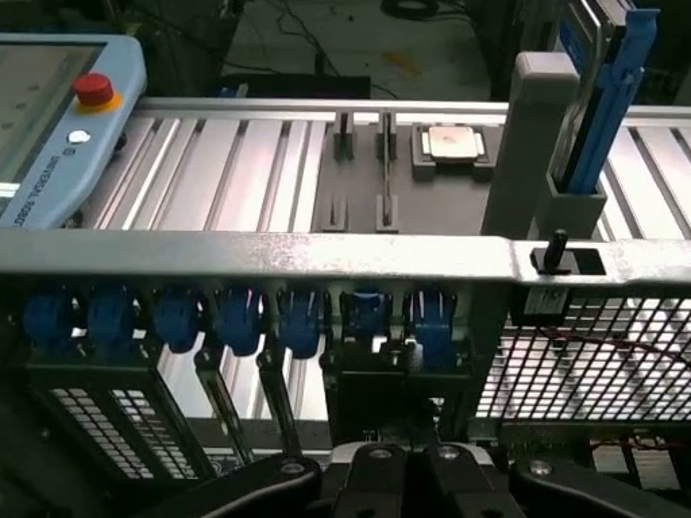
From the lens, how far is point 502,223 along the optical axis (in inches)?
13.64

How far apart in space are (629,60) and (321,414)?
0.258 meters

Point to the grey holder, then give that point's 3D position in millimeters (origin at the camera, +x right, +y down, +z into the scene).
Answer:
(543, 134), at (110, -70, 289)

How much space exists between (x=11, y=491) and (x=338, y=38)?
2085 mm

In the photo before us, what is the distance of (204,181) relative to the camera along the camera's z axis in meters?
0.438

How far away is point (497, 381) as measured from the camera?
208 millimetres

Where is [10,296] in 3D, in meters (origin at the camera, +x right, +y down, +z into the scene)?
(-0.105, 0.012, 0.172)

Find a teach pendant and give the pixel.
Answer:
[29, 120]

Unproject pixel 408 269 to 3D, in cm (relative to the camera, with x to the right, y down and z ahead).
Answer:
(1.7, 0.3, 14.2)

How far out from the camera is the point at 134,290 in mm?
172

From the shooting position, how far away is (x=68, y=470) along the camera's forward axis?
214mm

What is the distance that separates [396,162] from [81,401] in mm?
310

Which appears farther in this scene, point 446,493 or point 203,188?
point 203,188

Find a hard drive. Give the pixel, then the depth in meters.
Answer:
(602, 66), 0.289 meters

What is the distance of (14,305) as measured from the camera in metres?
0.175

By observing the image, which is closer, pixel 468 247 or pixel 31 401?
pixel 468 247

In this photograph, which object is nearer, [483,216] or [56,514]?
[56,514]

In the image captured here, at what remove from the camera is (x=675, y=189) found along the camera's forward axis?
0.418 m

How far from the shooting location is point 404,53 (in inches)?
76.80

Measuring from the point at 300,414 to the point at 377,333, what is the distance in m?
0.140
